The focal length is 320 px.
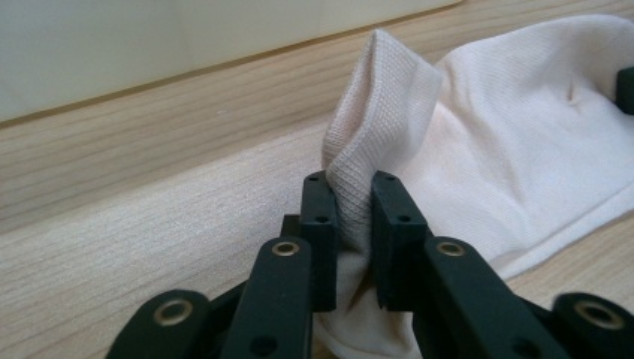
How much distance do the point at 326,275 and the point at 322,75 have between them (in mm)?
99

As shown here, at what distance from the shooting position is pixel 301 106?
0.448 ft

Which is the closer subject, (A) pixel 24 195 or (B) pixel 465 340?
(B) pixel 465 340

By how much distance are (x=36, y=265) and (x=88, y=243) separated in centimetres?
1.5

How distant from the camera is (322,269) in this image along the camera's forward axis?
0.073 meters

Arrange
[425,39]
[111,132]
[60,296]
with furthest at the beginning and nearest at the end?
[425,39] → [111,132] → [60,296]

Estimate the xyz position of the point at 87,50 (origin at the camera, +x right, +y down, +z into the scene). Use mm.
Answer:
(-74, -42, 104)

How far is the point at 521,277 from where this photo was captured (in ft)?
0.325

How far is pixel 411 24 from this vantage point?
16.9 cm

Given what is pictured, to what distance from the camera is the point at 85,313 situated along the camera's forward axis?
3.68 inches

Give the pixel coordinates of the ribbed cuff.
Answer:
(379,112)

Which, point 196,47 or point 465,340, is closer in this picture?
point 465,340

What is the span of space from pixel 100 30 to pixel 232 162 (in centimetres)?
5.8

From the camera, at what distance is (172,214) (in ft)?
0.359

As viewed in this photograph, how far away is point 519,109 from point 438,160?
0.156 ft

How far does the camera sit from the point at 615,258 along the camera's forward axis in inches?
4.60

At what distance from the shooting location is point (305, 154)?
125 millimetres

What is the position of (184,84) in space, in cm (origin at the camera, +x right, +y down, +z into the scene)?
(-5.5, -4.0, 13.5)
